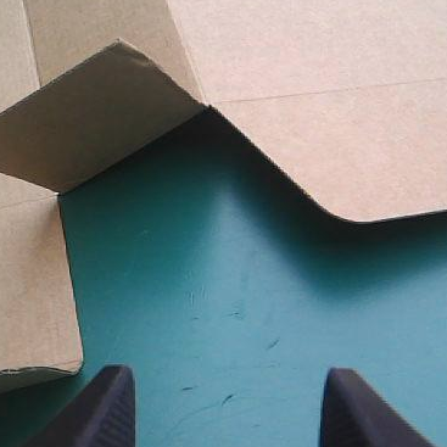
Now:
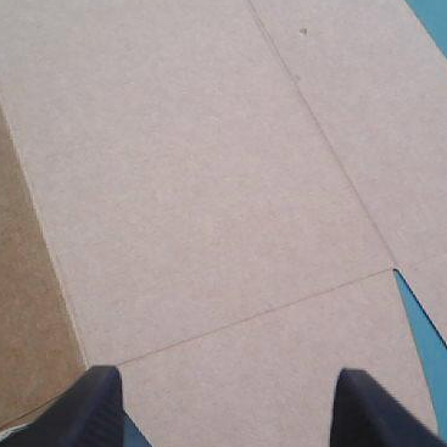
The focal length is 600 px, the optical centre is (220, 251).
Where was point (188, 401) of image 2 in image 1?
[301, 130]
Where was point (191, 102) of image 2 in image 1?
out of view
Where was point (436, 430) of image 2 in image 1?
out of view
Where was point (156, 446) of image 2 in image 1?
[270, 153]
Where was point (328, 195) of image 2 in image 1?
[437, 14]
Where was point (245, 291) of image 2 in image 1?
[356, 71]
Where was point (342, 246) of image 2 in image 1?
out of view
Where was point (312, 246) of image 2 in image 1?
[421, 48]
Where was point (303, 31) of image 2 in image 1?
out of view
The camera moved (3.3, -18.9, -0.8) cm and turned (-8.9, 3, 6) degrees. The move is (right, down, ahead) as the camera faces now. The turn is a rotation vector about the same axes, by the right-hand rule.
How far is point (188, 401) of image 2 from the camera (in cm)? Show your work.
In image 1: (301, 130)
Lens distortion: small
With the camera's turn undone = (301, 130) rotated by (8.9, -3, -6) degrees = (254, 23)
Parallax in y = 23 − 401 = -378 px
Pixels from centre = 23 − 251 = -228 px
Depth = (focal length × move down − pixels from centre × move ahead) ÷ parallax = (600 × (-18.9) − (-228) × (-0.8)) ÷ (-378) = (-11340 − 182.4) ÷ (-378) = -11522.4 ÷ (-378) = 30.5 cm
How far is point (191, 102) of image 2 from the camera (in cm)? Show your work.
In image 1: out of view, so can't triangulate
Estimated depth ≈ 40.7 cm
